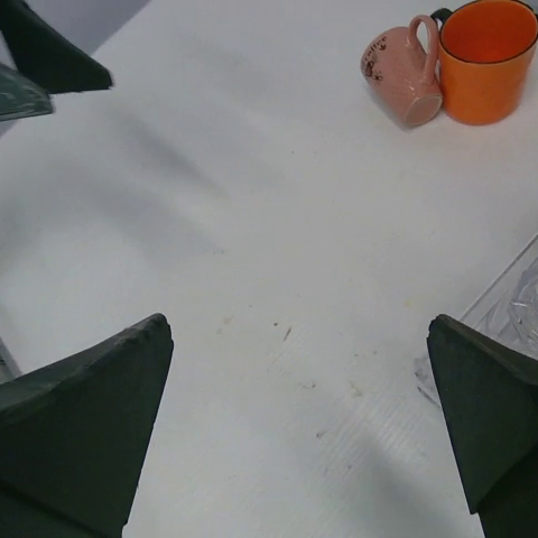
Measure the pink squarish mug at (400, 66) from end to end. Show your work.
True size ≈ 9.9 cm
Edge pixels: (398, 27), (404, 123)
Size in the image = √((404 - 398)² + (123 - 27)²) = 96 px
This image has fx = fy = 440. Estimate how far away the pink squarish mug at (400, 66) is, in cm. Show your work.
Distance = focal length × true size / size in the image = 440 × 9.9 / 96 = 45.4 cm
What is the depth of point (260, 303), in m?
0.45
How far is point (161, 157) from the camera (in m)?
0.57
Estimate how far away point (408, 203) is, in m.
0.45
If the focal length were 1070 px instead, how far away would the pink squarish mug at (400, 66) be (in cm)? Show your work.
Distance = focal length × true size / size in the image = 1070 × 9.9 / 96 = 110.3 cm
